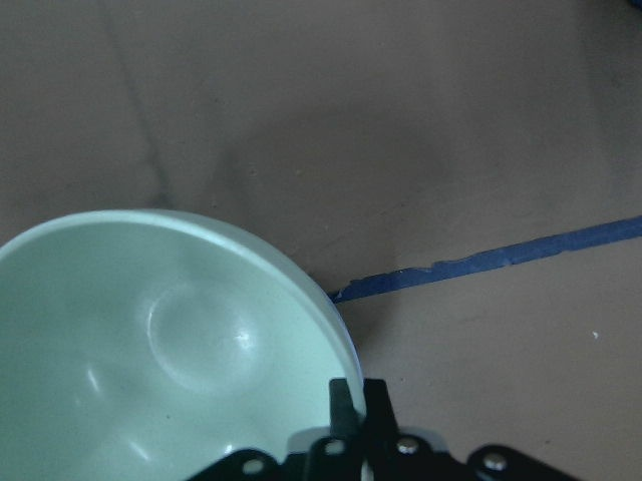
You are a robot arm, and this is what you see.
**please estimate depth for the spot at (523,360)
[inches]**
About 9 inches.

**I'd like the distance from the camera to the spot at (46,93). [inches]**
About 9 inches.

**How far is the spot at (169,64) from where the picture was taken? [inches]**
About 9 inches.

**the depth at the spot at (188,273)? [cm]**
About 18 centimetres.

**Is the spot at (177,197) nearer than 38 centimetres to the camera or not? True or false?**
True.

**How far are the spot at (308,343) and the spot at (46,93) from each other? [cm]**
About 18 centimetres.

